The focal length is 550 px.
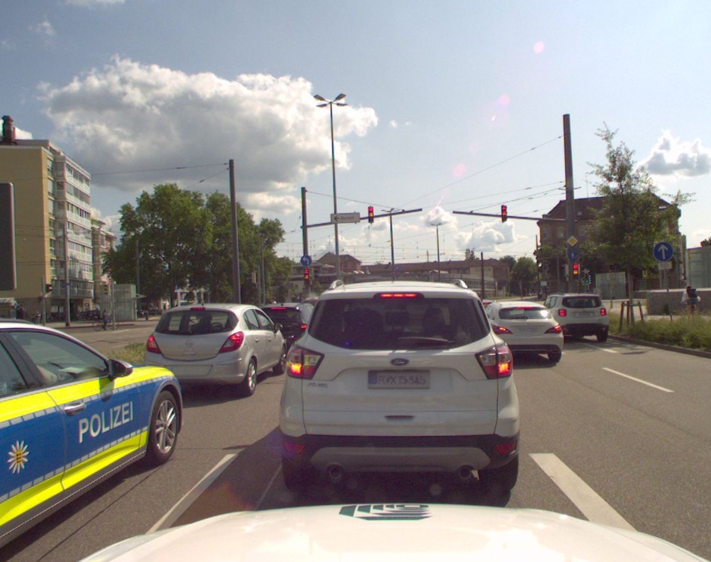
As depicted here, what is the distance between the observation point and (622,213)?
758 inches

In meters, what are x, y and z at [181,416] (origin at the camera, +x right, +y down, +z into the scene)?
(-1.74, 1.35, 5.54)

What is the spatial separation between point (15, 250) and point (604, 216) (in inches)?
751

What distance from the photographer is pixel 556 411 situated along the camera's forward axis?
7047 mm

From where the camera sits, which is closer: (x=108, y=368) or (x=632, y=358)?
(x=108, y=368)

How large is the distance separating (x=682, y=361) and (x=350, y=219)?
18560 mm

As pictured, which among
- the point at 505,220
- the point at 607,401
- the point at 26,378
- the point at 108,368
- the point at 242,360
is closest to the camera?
the point at 26,378

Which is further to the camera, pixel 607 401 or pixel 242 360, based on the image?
pixel 242 360

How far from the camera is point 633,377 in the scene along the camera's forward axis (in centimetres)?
994

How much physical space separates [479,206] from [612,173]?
10.9 metres

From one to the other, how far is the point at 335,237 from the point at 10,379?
32.6 m

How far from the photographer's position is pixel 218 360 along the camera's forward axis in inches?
329

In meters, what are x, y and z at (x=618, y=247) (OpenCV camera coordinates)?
(9.37, -1.17, 19.03)

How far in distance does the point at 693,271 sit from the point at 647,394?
1410 inches

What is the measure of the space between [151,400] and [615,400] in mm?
6399

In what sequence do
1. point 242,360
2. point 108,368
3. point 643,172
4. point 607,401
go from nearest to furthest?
point 108,368
point 607,401
point 242,360
point 643,172

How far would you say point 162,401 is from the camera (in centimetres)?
511

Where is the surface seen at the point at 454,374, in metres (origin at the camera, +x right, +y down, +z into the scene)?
(0.68, 0.63, 3.66)

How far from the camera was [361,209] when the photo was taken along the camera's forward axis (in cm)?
2819

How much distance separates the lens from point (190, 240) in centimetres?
7921

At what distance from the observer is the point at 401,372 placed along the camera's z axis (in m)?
3.69

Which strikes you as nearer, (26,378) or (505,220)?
(26,378)

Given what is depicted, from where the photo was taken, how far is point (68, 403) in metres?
3.65
